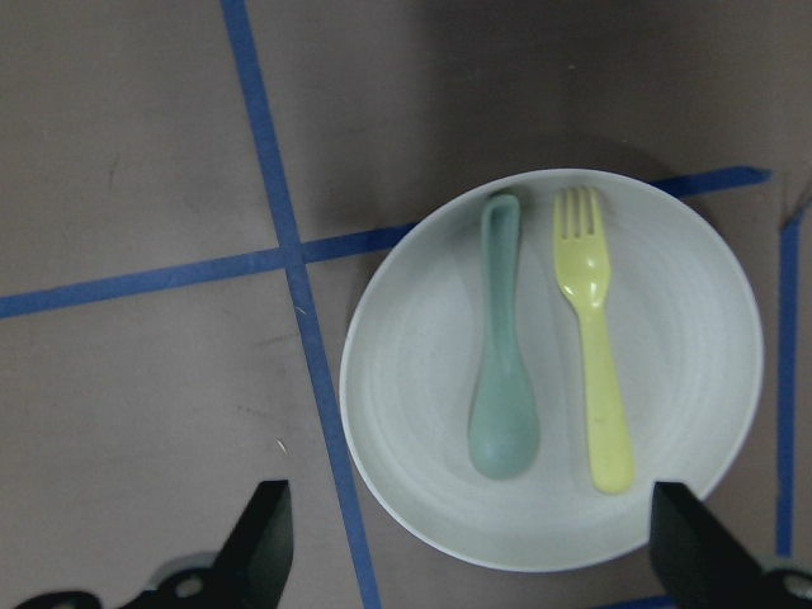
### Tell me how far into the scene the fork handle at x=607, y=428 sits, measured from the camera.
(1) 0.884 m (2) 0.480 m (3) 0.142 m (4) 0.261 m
4

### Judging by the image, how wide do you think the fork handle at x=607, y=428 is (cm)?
1.5 cm.

